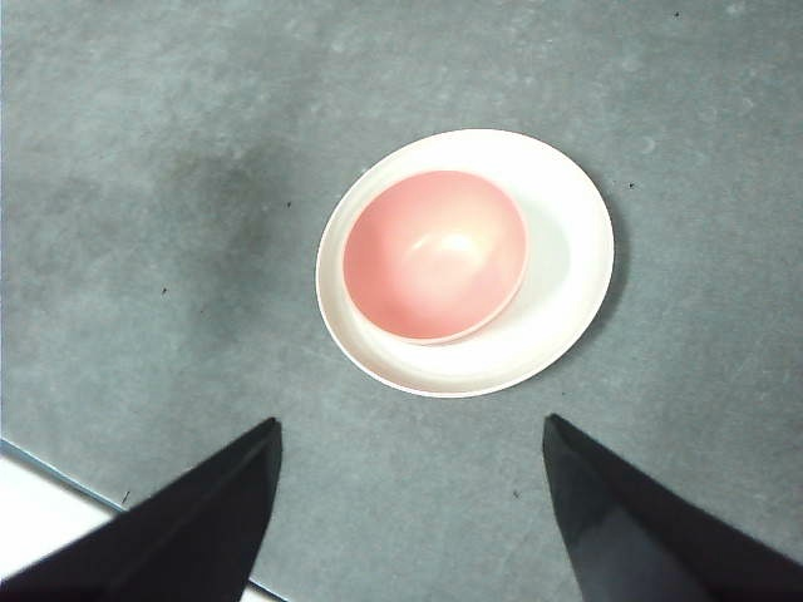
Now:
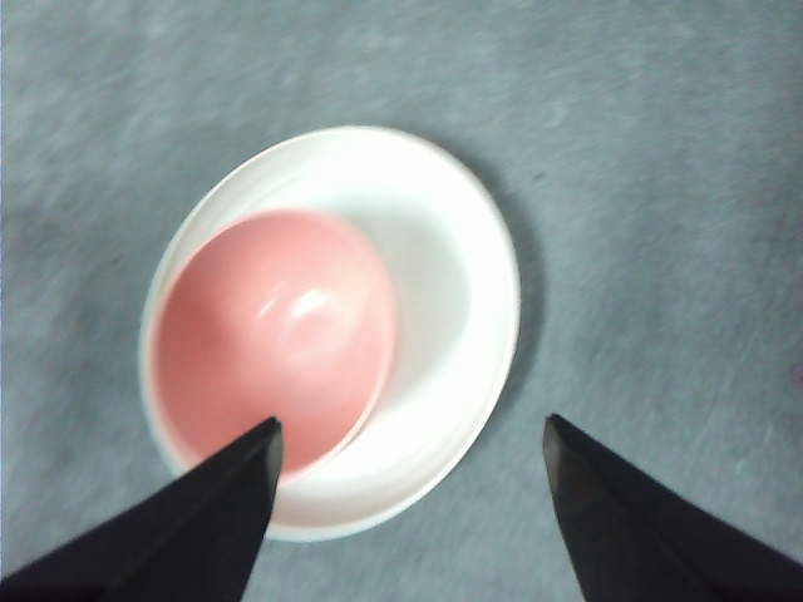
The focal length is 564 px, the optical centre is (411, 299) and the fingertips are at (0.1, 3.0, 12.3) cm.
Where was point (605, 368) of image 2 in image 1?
[669, 320]
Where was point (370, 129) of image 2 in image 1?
[510, 133]
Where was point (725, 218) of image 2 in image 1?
[768, 231]
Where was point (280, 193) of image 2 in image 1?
[438, 165]
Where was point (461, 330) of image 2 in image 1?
[562, 279]
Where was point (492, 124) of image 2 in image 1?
[599, 146]
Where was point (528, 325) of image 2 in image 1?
[614, 284]
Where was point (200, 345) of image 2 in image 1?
[370, 258]
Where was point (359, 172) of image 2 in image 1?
[495, 162]
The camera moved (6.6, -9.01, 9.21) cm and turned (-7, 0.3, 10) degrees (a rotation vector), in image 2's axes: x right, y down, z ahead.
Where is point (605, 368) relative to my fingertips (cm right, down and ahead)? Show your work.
Match in image 1: (669, 320)
Lens distortion: small
Without the rotation = (669, 320) rotated by (7, -0.3, -10) degrees = (661, 206)
Shift in y = 206 - 368 = -162 px
Pixels from centre = 206 - 299 = -93 px
Depth = (focal length × move down - pixels from centre × move ahead) / shift = (564 × (-9.01) - (-93) × 9.21) / (-162) = (-5081.64 - (-856.53)) / (-162) = -4225.11 / (-162) = 26.1 cm
Right of the camera = (x - centre x) × depth / focal length = (605 - 411) × 26.1 / 564 = 9.0 cm
Down from the camera = (y - centre y) × depth / focal length = (368 - 299) × 26.1 / 564 = 3.2 cm
From the fingertips = (right, down, depth) - fingertips = (9.0, 3.2, 26.1) - (0.1, 3.0, 12.3) = (8.9, 0.2, 13.8) cm
Is that point where the fingertips would close? no
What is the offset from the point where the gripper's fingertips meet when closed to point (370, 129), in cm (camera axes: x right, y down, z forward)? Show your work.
Match in image 1: (510, 133)
Lens distortion: small
Without the rotation = (510, 133) rotated by (7, -0.3, -10) degrees = (474, 40)
Shift in x = 474 - 370 = 104 px
Pixels from centre = 474 - 411 = 63 px
Depth = (focal length × move right - pixels from centre × move ahead) / shift = (564 × 6.6 - 63 × 9.21) / 104 = (3722.4 - 580.23) / 104 = 3142.17 / 104 = 30.2 cm
Right of the camera = (x - centre x) × depth / focal length = (370 - 411) × 30.2 / 564 = -2.2 cm
Down from the camera = (y - centre y) × depth / focal length = (129 - 299) × 30.2 / 564 = -9.1 cm
From the fingertips = (right, down, depth) - fingertips = (-2.2, -9.1, 30.2) - (0.1, 3.0, 12.3) = (-2.3, -12.1, 17.9) cm
Is that point where the fingertips would close? no
